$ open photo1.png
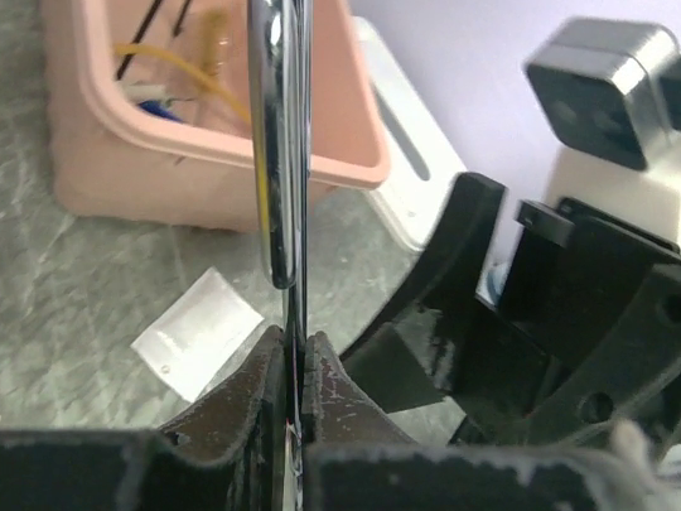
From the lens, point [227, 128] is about forty-eight centimetres away.
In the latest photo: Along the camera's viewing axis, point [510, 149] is seventy-four centimetres out.
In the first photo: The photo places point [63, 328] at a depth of thirty-four centimetres.
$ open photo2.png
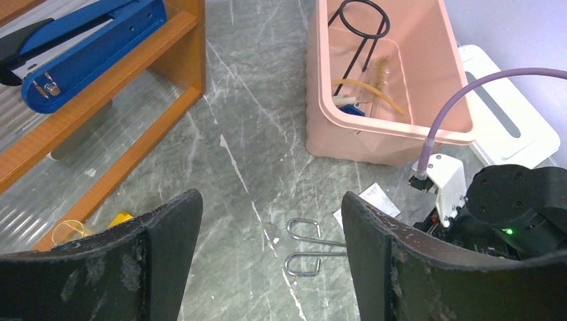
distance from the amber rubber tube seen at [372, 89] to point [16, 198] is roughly fifty-two centimetres
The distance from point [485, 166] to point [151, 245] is sixty-one centimetres.
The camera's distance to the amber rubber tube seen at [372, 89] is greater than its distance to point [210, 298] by fourteen centimetres.
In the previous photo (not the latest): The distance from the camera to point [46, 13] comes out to forty centimetres.
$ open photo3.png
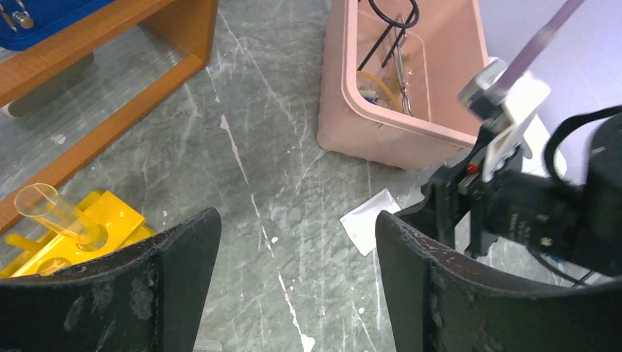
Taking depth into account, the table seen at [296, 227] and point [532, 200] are twenty-five centimetres apart.
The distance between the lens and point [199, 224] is twelve centimetres.
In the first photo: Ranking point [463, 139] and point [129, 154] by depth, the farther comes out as point [463, 139].
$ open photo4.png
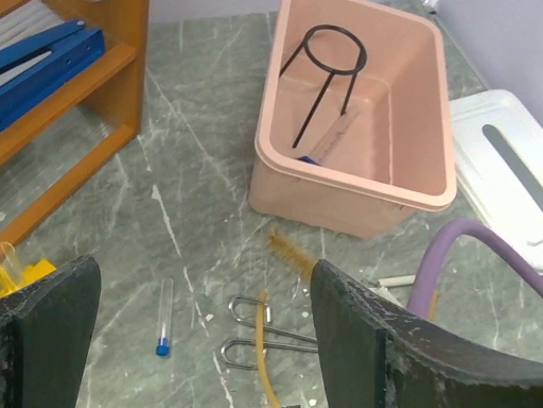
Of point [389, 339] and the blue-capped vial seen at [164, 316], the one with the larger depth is the blue-capped vial seen at [164, 316].
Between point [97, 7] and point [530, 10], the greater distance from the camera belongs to point [530, 10].
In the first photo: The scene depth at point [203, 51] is forty-eight centimetres.
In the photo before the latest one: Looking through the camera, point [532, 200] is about twenty-three centimetres away.
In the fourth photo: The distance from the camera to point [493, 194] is sixty-nine centimetres.
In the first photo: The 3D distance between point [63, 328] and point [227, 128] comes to twenty-three centimetres.
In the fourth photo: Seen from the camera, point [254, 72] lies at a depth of sixty-nine centimetres.
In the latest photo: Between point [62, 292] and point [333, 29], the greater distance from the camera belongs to point [333, 29].
